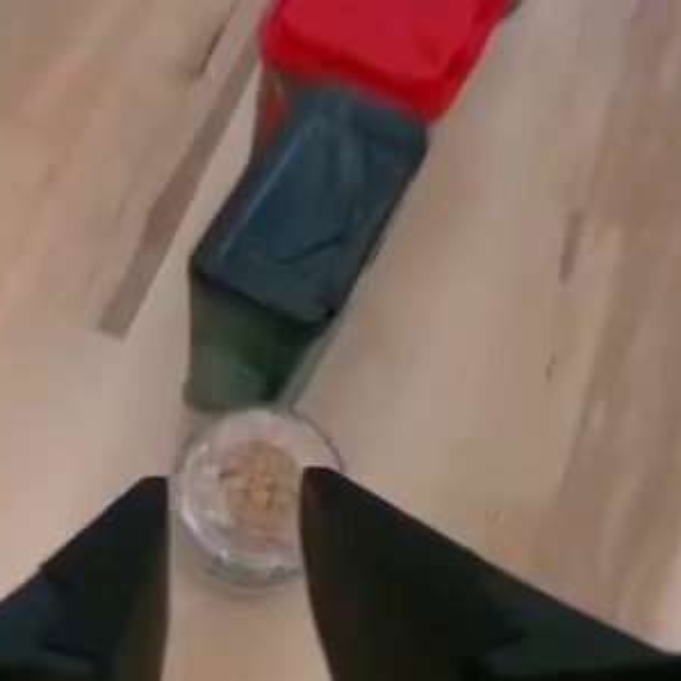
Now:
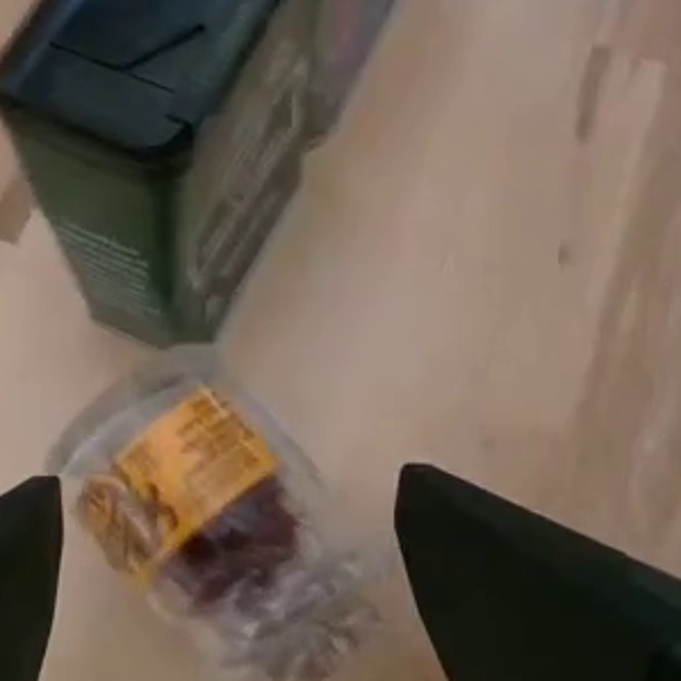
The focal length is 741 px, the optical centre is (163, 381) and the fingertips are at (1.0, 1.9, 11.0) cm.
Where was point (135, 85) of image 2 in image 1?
[295, 277]
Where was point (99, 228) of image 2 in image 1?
[237, 356]
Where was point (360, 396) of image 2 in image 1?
[394, 470]
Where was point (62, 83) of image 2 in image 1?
[244, 269]
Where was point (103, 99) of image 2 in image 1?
[274, 285]
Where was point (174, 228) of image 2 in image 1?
[299, 366]
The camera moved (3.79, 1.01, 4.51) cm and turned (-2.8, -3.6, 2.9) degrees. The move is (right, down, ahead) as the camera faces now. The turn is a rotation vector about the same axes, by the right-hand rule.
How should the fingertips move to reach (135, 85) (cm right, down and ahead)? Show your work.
Match in image 1: (295, 277)
Lens distortion: small
Corrected for the turn = (295, 277) rotated by (2.8, 3.6, -2.9) degrees = (338, 230)
Disparity in x = 338 - 135 = 203 px
Pixels from centre = 338 - 163 = 175 px
Depth = (focal length × move right - pixels from centre × move ahead) / disparity = (741 × 3.79 - 175 × 4.51) / 203 = (2808.39 - 789.25) / 203 = 2019.14 / 203 = 9.9 cm
Right of the camera = (x - centre x) × depth / focal length = (135 - 163) × 9.9 / 741 = -0.4 cm
Down from the camera = (y - centre y) × depth / focal length = (85 - 381) × 9.9 / 741 = -4.0 cm
From the fingertips = (right, down, depth) - fingertips = (-0.4, -4.0, 9.9) - (1.0, 1.9, 11.0) = (-1.4, -5.9, -1.1) cm
Between the fingers? no
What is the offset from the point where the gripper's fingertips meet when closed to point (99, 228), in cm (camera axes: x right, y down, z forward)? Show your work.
Match in image 1: (237, 356)
Lens distortion: small
Corrected for the turn = (237, 356) rotated by (2.8, 3.6, -2.9) degrees = (282, 314)
Disparity in x = 282 - 99 = 183 px
Pixels from centre = 282 - 163 = 119 px
Depth = (focal length × move right - pixels from centre × move ahead) / disparity = (741 × 3.79 - 119 × 4.51) / 183 = (2808.39 - 536.69) / 183 = 2271.7 / 183 = 12.4 cm
Right of the camera = (x - centre x) × depth / focal length = (99 - 163) × 12.4 / 741 = -1.1 cm
Down from the camera = (y - centre y) × depth / focal length = (228 - 381) × 12.4 / 741 = -2.6 cm
From the fingertips = (right, down, depth) - fingertips = (-1.1, -2.6, 12.4) - (1.0, 1.9, 11.0) = (-2.1, -4.5, 1.4) cm
Between the fingers? no
